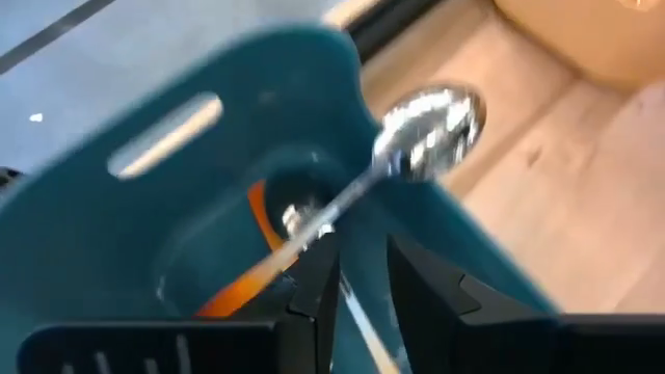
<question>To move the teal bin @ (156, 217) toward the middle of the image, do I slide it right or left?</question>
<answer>right</answer>
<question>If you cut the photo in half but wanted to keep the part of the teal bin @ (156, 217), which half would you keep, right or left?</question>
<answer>left</answer>
